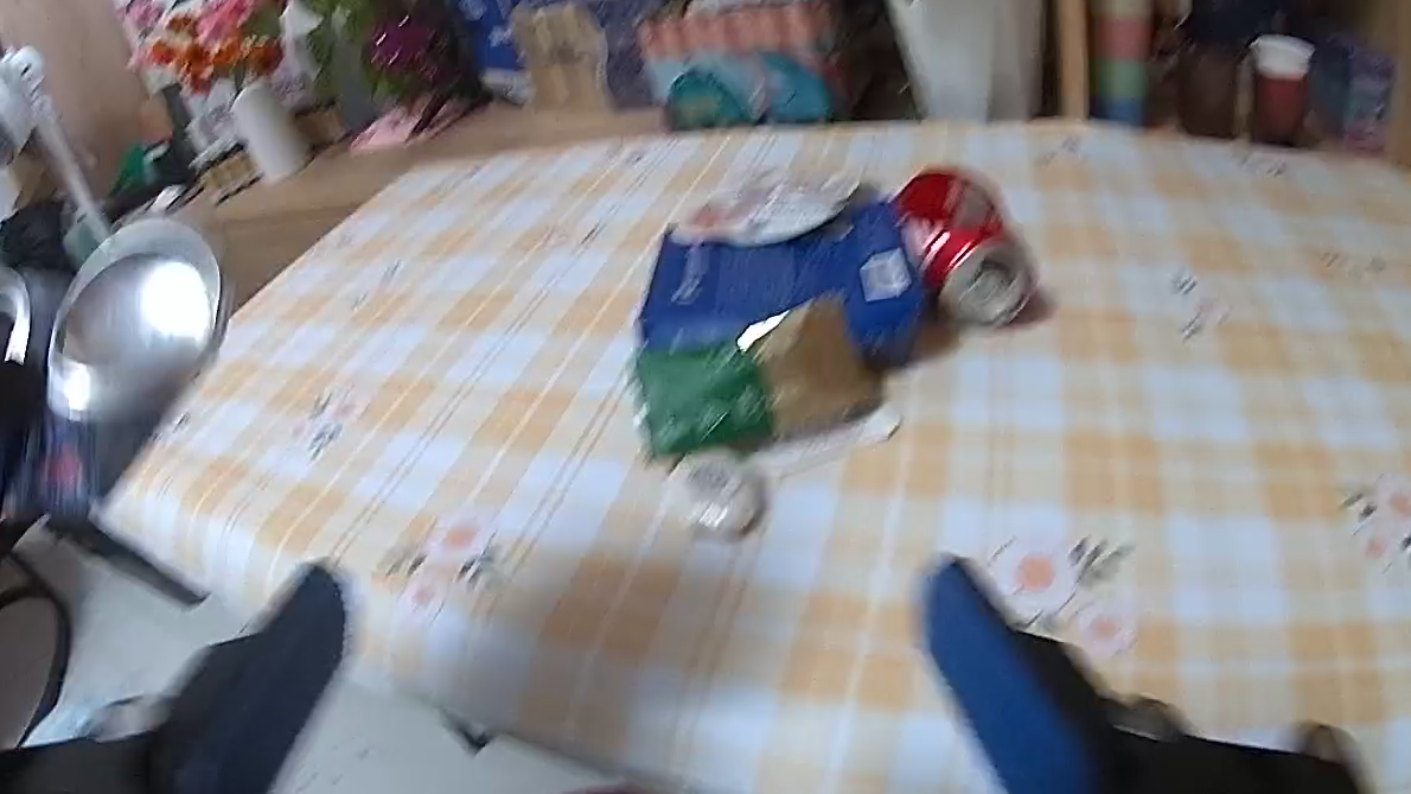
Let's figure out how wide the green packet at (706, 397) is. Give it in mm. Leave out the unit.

61

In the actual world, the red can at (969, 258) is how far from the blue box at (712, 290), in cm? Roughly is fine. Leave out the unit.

14

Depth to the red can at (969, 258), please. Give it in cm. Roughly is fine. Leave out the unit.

35

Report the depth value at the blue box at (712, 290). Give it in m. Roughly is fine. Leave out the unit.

0.40

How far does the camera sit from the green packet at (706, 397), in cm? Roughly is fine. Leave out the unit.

34

